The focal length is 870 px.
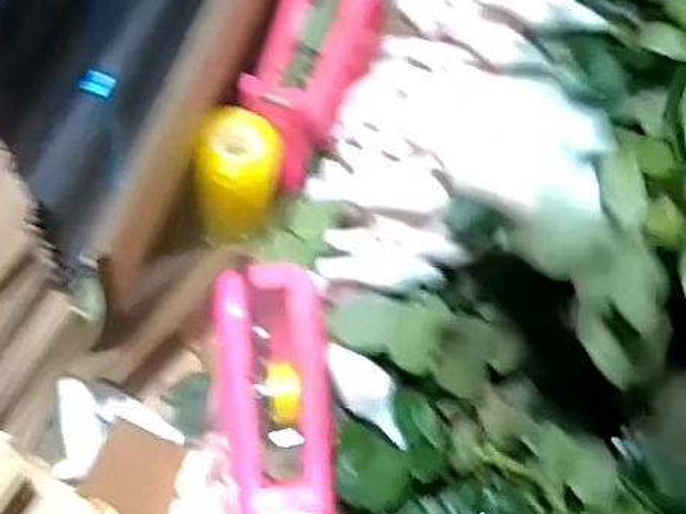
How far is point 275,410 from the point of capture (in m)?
0.556

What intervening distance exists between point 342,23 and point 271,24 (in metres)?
0.061

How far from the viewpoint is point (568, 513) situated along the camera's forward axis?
0.551 m

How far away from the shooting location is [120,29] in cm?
62.9

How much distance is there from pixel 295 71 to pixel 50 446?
1.147 ft

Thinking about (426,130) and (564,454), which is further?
(426,130)

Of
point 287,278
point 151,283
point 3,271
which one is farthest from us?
point 151,283

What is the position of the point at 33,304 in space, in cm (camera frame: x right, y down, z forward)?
(-21.0, 3.2, 57.6)

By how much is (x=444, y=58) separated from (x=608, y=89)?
172 mm

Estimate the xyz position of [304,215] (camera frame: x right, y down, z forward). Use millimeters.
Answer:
(-32, -35, 723)

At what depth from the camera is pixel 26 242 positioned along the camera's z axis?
0.543 meters

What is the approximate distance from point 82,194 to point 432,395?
289mm

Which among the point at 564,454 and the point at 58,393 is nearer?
the point at 564,454

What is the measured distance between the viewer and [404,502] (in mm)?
591

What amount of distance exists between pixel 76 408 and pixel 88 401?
0.011 meters

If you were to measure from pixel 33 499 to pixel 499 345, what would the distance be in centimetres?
31.8

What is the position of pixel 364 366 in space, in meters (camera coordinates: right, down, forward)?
(0.015, 0.077, 0.611)

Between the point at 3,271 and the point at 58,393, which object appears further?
the point at 58,393

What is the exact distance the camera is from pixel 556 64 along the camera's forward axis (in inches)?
24.30

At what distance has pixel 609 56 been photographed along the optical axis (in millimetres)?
605

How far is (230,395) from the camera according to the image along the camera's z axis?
1.888 feet

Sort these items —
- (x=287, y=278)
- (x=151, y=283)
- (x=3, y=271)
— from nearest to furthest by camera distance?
(x=3, y=271)
(x=287, y=278)
(x=151, y=283)

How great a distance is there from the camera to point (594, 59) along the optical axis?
60.8 centimetres
